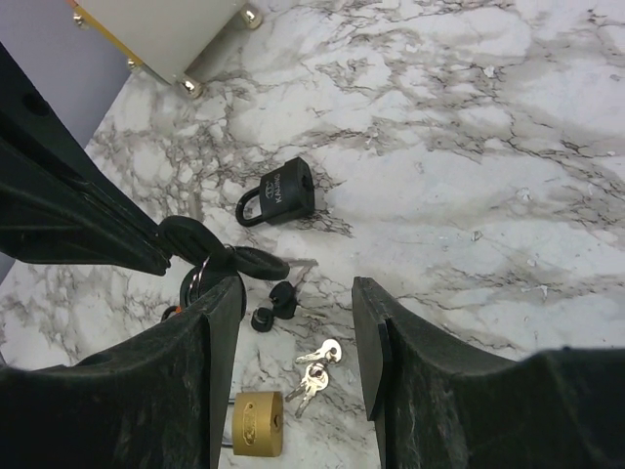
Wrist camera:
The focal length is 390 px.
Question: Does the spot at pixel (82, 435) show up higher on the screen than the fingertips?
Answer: No.

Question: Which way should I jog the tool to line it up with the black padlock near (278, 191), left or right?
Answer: For the black padlock near (278, 191), it's left.

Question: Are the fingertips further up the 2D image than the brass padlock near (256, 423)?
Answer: Yes.

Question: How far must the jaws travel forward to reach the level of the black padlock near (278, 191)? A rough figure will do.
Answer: 18 centimeters from the fingertips.

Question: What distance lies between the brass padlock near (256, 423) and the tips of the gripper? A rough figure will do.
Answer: That's about 21 centimeters.

